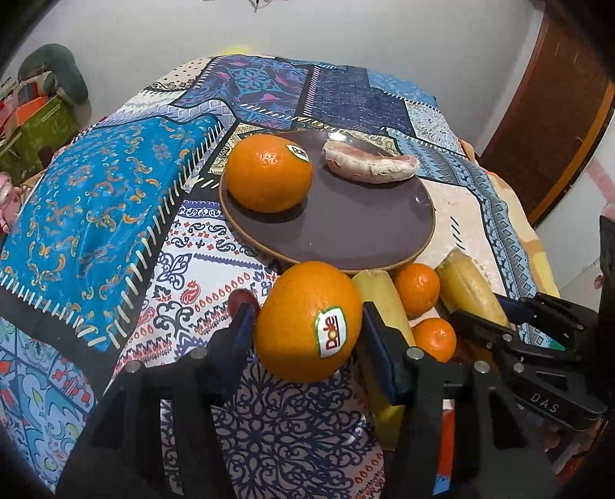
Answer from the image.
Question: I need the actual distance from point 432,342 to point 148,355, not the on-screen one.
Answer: 6.7 inches

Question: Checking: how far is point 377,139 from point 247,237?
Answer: 10.9 inches

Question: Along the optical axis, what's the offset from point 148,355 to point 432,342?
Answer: 0.8 inches

